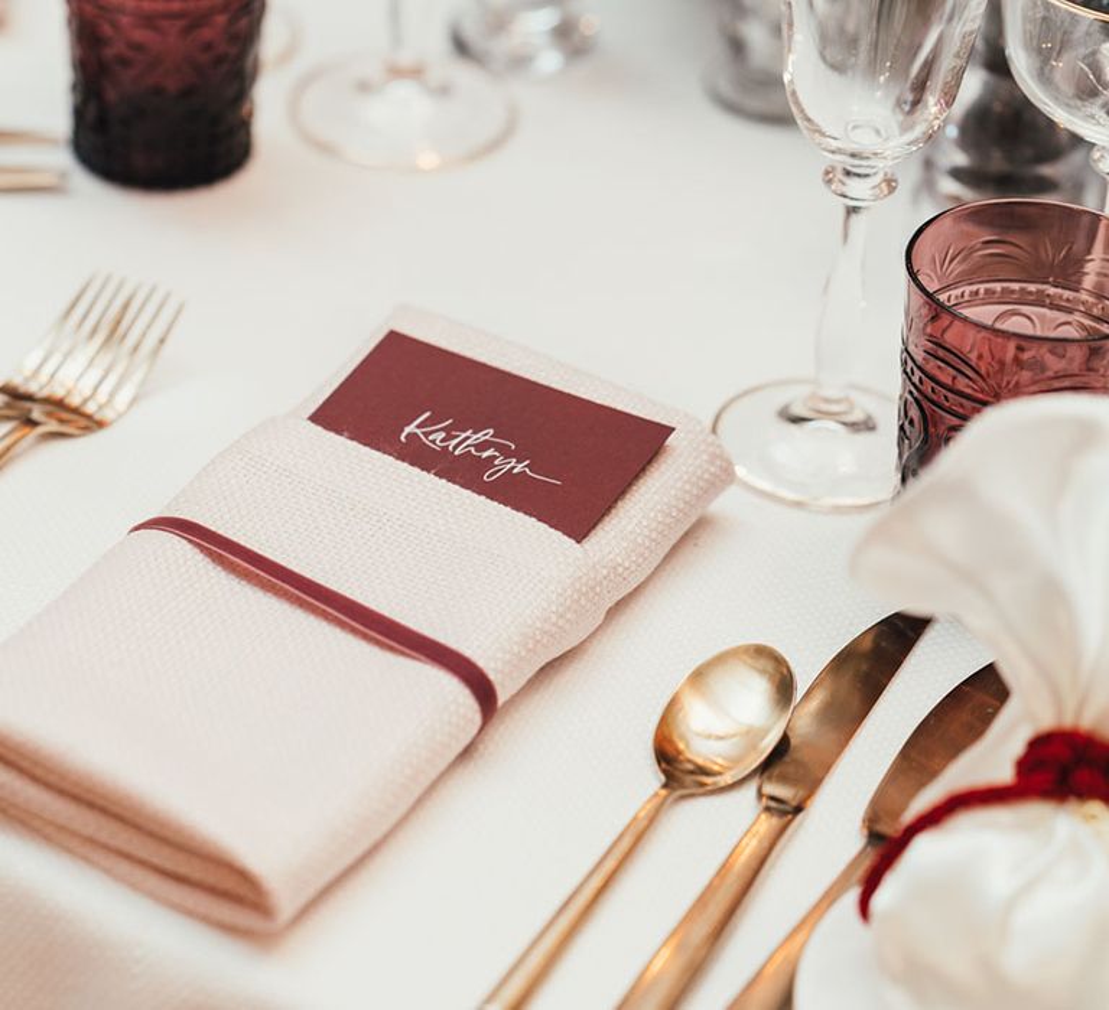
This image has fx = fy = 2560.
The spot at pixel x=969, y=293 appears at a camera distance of 79 centimetres.
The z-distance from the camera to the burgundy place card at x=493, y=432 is 80 centimetres.
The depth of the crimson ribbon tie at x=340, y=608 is 73 centimetres.
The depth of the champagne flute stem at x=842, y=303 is 84 centimetres.
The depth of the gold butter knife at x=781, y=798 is 71 centimetres.
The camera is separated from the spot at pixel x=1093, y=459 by 63 centimetres.
